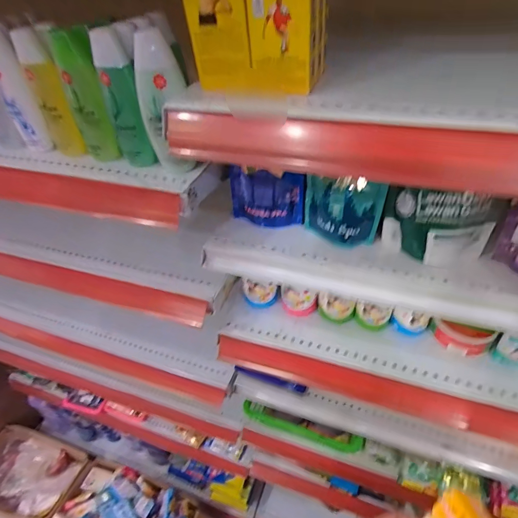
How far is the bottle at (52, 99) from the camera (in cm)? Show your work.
Edge pixels: (21, 27), (77, 156)
True size ≈ 16.1 cm
Apparent size = sqrt((77 - 21)^2 + (156 - 27)^2) = 141 px
Focal length ≈ 360 px
Depth = focal length * true size / apparent size = 360 * 16.1 / 141 = 41.1 cm
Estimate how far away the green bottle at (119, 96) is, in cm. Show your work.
Edge pixels: (101, 26), (143, 166)
True size ≈ 15.6 cm
Apparent size = sqrt((143 - 101)^2 + (166 - 26)^2) = 146 px
Depth = focal length * true size / apparent size = 360 * 15.6 / 146 = 38.5 cm
